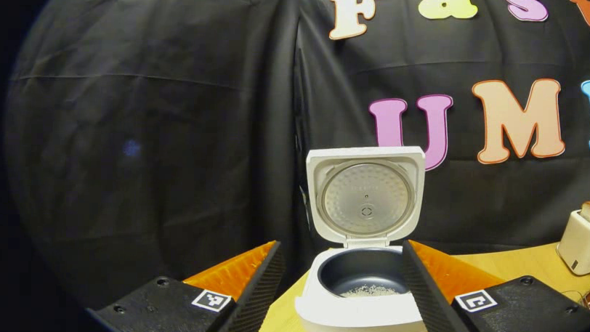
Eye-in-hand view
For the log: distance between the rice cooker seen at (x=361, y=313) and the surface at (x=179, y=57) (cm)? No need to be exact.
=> They're about 69 cm apart.
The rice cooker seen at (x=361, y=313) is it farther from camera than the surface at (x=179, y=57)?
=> No.
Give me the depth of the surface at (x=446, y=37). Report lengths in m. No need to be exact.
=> It's roughly 0.54 m from the lens.
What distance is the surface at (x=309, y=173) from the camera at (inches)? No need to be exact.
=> 18 in or so.
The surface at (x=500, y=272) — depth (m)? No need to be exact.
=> 0.37 m.
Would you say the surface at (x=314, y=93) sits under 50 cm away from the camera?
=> No.
